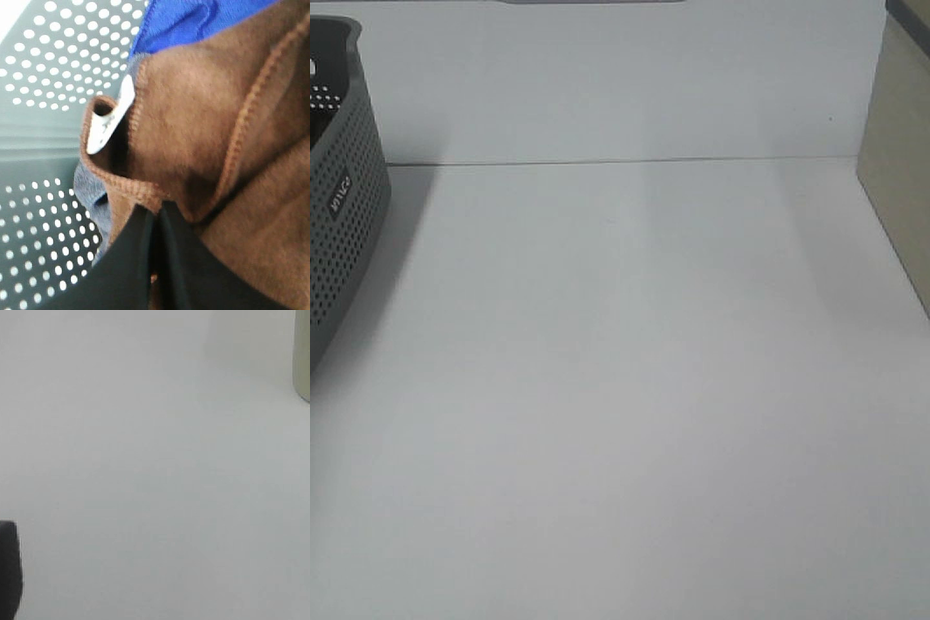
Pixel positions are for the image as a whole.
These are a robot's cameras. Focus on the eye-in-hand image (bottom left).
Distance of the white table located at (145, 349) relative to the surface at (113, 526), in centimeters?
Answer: 19.8 cm
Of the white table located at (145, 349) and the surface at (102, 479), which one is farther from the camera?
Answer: The white table located at (145, 349)
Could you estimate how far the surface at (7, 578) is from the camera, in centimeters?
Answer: 11.9 cm
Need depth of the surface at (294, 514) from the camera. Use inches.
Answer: 15.3 in
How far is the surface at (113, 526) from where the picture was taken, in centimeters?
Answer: 39.9 cm
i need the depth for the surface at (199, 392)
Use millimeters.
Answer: 473 mm
